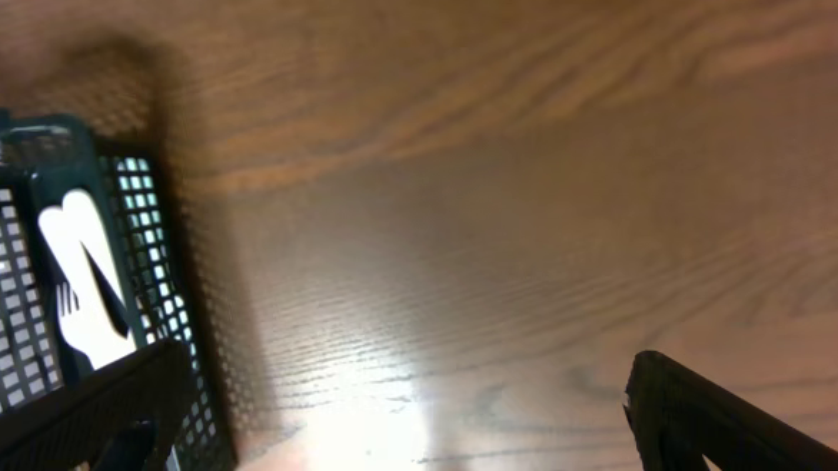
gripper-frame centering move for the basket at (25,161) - Left: 261 mm / down: 27 mm.
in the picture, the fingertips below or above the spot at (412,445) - Above.
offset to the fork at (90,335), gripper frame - Left: 236 mm / down: 155 mm / forward: 199 mm.
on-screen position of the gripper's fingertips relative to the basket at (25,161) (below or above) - Below.
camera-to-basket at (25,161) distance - 312 mm.
